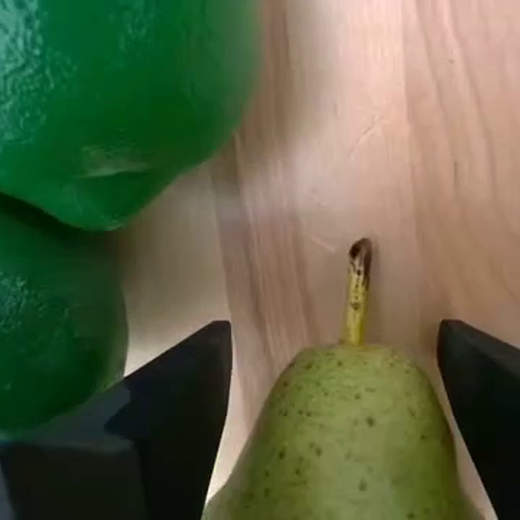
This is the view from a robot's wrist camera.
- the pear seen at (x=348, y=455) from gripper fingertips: 37 millimeters.
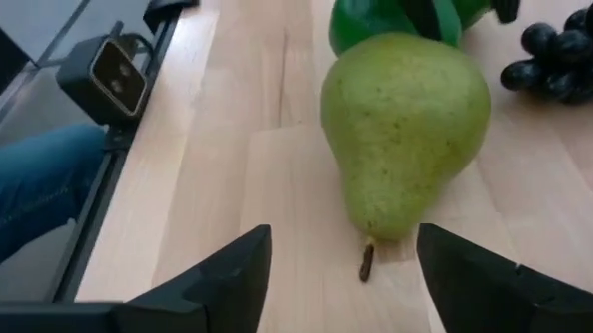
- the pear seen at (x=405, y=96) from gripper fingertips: 63 millimeters.
